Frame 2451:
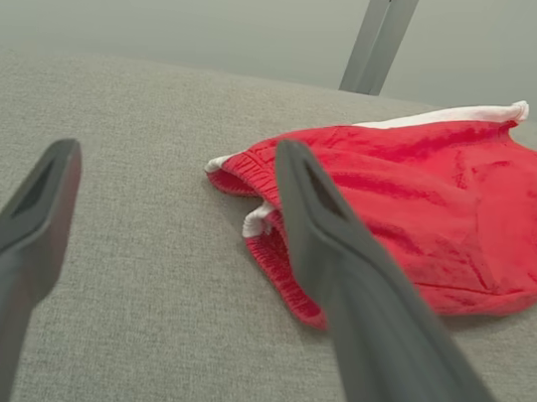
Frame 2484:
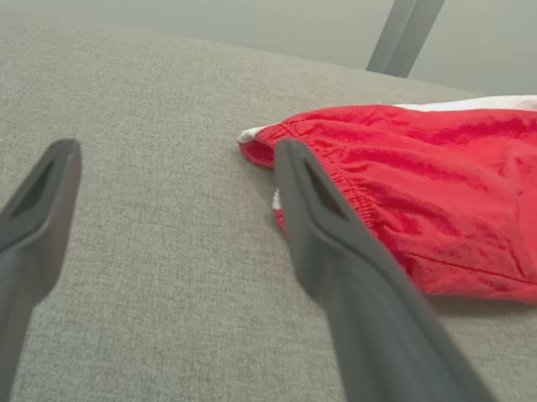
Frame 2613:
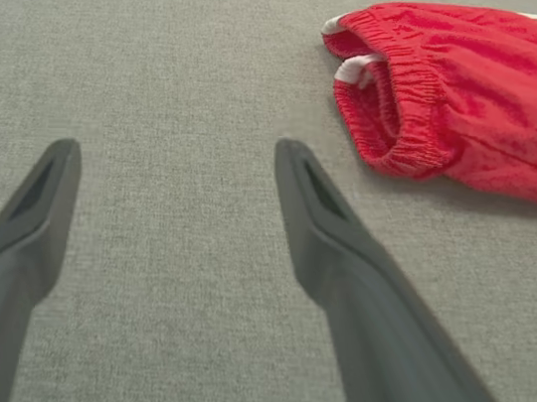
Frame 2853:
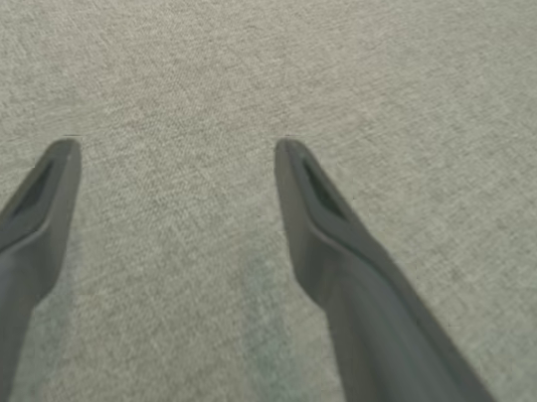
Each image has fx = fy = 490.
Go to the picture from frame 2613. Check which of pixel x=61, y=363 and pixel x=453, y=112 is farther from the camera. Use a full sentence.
Checking pixel x=61, y=363 against pixel x=453, y=112, the farther from the camera turns out to be pixel x=453, y=112.
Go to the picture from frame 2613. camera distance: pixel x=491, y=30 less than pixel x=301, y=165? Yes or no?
no
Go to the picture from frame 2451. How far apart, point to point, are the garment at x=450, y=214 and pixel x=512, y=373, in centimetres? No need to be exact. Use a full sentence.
The Euclidean distance from the garment at x=450, y=214 to pixel x=512, y=373 measures 8 cm.
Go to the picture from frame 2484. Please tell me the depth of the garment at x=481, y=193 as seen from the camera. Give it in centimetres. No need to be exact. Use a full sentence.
The garment at x=481, y=193 lies at roughly 28 cm from the camera.
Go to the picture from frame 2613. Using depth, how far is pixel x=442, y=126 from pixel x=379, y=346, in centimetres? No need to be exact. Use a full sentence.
The Euclidean distance from pixel x=442, y=126 to pixel x=379, y=346 measures 18 cm.
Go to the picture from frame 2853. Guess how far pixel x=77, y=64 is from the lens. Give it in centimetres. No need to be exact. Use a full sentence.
The distance between the camera and pixel x=77, y=64 comes out to 15 cm.
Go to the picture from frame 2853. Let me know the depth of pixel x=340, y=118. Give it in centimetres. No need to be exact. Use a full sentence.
Looking through the camera, pixel x=340, y=118 is about 17 cm away.
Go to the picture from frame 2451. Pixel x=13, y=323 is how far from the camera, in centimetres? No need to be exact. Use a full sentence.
The estimated depth of pixel x=13, y=323 from the camera is 7 cm.
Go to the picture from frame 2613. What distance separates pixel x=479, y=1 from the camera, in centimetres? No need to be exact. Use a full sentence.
Measured from the camera, pixel x=479, y=1 is 42 cm away.
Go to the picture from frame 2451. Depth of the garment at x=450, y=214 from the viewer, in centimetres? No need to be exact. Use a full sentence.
The camera is separated from the garment at x=450, y=214 by 29 cm.
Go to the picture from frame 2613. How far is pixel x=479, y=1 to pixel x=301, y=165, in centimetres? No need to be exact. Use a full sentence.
The vector from pixel x=479, y=1 to pixel x=301, y=165 has a length of 39 cm.
